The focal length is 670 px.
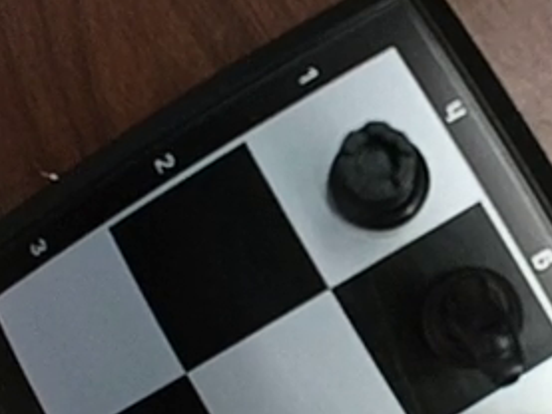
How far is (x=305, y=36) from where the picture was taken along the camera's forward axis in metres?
0.126

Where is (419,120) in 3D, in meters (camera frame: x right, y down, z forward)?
(0.026, -0.016, 0.120)

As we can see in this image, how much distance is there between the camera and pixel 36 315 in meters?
0.130

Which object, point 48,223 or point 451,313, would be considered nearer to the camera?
point 451,313

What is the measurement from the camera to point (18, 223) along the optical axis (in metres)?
0.132

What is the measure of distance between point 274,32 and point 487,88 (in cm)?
5.0

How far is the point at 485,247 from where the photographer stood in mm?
115

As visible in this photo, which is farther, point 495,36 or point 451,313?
point 495,36

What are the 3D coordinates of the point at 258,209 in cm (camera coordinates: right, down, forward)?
(-0.3, 0.1, 12.3)

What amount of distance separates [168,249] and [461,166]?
0.056m

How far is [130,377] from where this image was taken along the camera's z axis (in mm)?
125

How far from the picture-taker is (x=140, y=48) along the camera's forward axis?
0.149 metres

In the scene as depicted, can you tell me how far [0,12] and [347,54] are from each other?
0.303 ft

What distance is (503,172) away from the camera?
11.6cm

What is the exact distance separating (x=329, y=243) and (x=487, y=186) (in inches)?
1.19

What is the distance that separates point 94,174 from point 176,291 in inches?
1.13

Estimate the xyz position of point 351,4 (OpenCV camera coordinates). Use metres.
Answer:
(0.014, -0.039, 0.125)

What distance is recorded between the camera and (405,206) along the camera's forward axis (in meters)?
0.115

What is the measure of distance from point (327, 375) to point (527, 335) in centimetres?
3.7

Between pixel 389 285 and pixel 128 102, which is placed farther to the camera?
pixel 128 102

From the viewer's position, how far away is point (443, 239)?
117 mm
